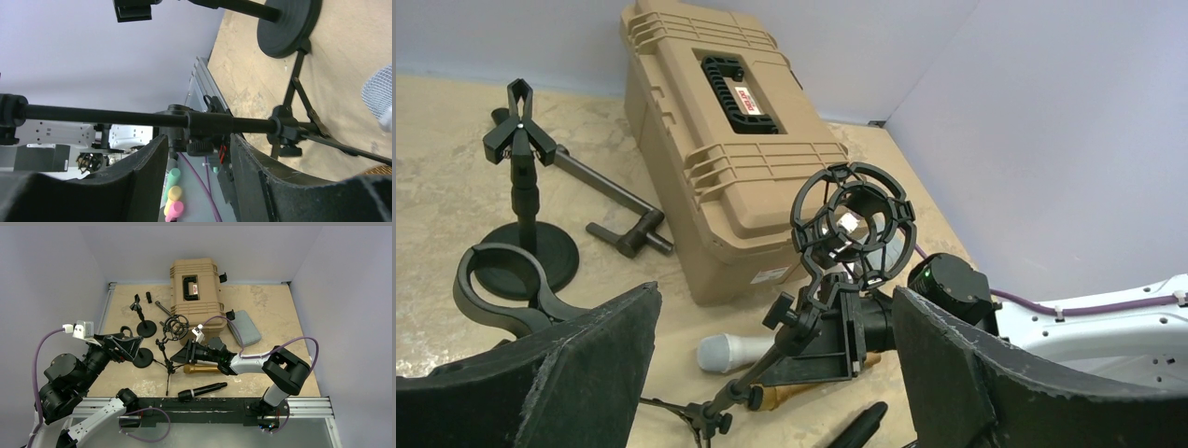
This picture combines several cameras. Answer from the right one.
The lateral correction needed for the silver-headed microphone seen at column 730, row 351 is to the left.
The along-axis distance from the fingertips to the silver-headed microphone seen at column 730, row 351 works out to 13.6 centimeters.
